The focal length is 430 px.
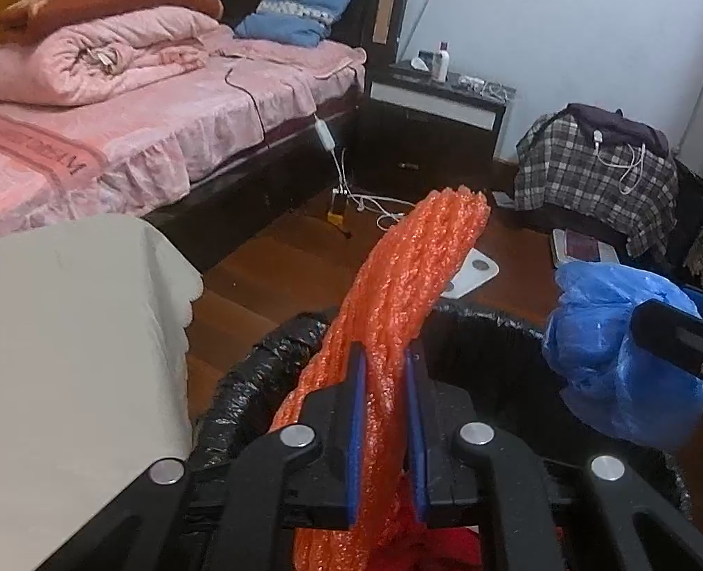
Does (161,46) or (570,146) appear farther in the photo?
(570,146)

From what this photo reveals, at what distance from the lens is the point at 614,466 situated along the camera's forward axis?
2.51 inches

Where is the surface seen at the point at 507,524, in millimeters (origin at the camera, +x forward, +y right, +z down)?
(57, 24, 39)

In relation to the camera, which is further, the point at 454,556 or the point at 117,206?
the point at 117,206

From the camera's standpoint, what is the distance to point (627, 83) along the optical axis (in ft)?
4.131

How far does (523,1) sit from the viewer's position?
126.9 centimetres

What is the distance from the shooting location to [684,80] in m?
1.132

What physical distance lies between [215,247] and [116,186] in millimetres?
396

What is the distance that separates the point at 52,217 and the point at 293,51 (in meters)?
1.103

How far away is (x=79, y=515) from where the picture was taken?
0.195m

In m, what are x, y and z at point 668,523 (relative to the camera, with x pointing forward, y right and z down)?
(0.048, 0.051, 0.042)

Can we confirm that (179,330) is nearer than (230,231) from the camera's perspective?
Yes

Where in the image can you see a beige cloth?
(3, 361)

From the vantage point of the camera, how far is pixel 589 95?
4.464 feet

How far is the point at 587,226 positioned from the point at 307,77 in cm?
114.5

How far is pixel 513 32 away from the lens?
4.460ft

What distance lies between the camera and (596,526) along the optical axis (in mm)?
55

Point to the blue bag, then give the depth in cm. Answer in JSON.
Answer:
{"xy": [612, 361], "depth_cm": 13.7}

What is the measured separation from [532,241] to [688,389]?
145.0cm

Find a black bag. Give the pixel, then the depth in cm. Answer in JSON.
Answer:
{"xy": [273, 361], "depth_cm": 27.3}
